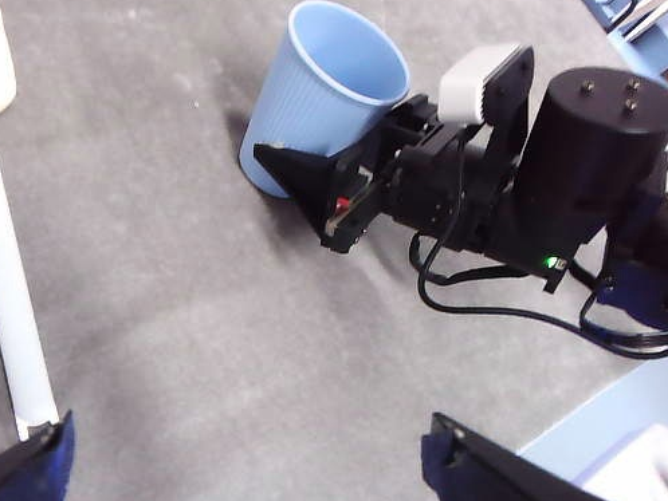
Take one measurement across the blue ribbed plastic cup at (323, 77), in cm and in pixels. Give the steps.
True size ≈ 12.0 cm
Edge pixels: (240, 161), (376, 25)
Size in pixels = √((376 - 240)² + (161 - 25)²) = 192 px
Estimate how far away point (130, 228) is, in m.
0.37
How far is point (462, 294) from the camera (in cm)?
47.1
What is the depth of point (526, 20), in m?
0.73
